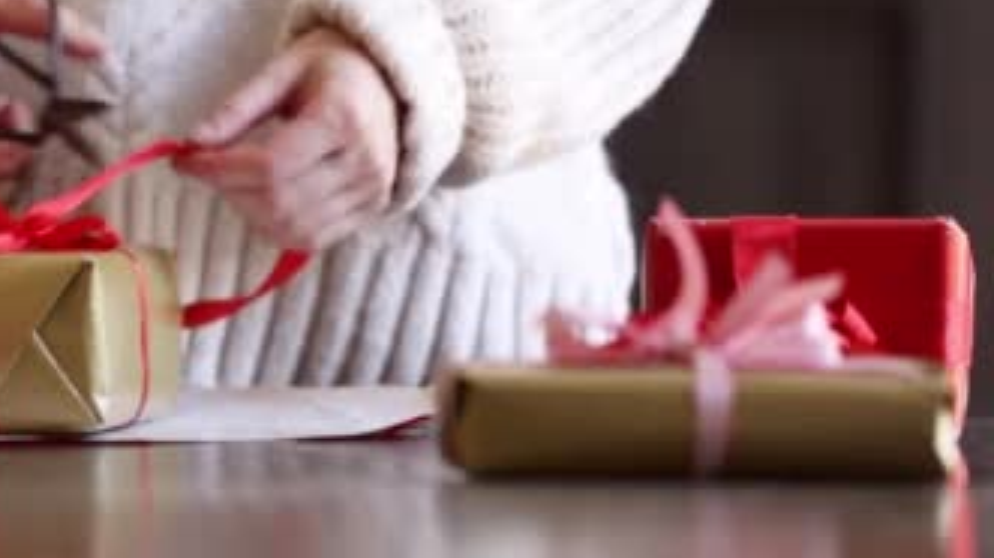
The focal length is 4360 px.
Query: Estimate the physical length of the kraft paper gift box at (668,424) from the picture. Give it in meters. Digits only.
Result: 0.19
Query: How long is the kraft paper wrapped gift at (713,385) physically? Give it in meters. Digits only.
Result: 0.19
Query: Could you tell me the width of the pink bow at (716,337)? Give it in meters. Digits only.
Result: 0.11
